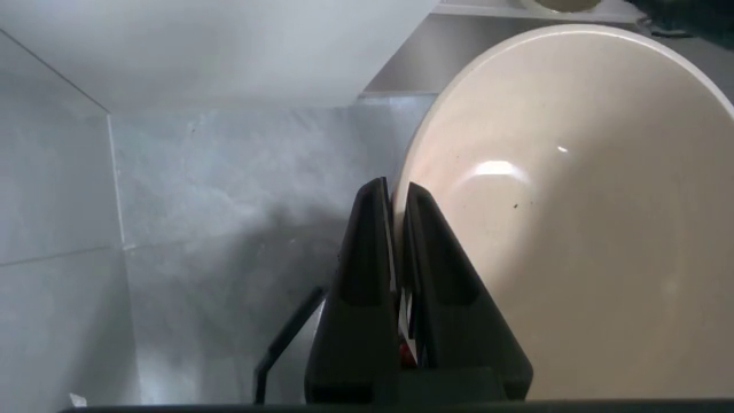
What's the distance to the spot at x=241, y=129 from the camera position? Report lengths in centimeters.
73.5 cm
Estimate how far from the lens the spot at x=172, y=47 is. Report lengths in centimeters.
35.9 cm
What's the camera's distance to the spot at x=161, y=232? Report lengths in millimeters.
690 mm
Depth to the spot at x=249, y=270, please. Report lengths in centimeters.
73.7 cm
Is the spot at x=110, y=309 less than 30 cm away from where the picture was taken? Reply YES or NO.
NO
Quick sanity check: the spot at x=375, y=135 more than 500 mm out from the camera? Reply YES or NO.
YES
